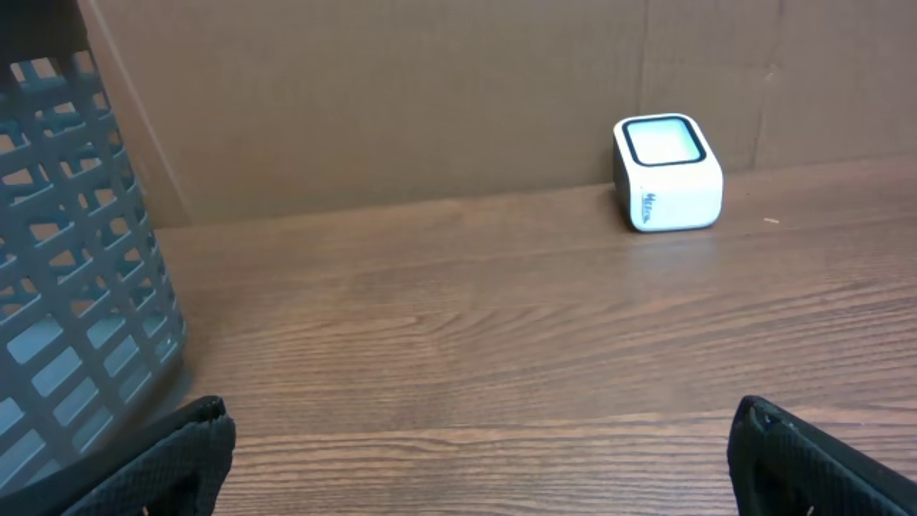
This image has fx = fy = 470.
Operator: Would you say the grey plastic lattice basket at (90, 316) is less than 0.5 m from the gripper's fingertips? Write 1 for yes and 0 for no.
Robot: 1
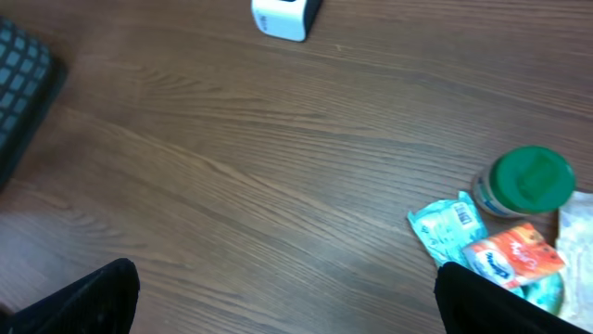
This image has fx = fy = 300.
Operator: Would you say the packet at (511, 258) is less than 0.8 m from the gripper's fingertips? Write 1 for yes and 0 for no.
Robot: 1
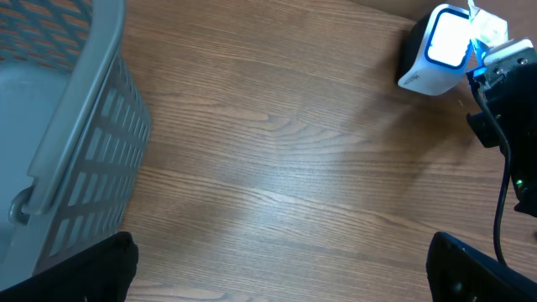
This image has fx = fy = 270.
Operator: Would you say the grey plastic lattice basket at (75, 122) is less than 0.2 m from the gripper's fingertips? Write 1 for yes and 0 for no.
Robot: 1
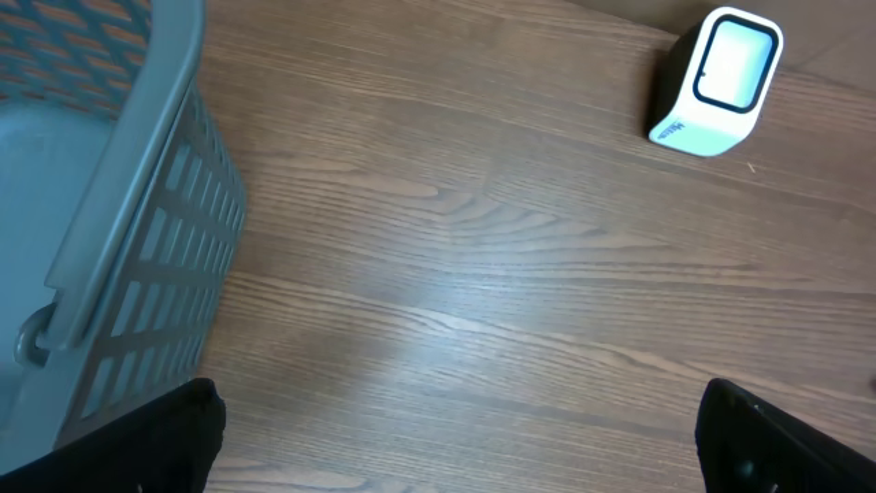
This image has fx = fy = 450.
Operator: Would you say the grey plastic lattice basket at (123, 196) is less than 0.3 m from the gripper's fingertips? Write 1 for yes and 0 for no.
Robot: 1
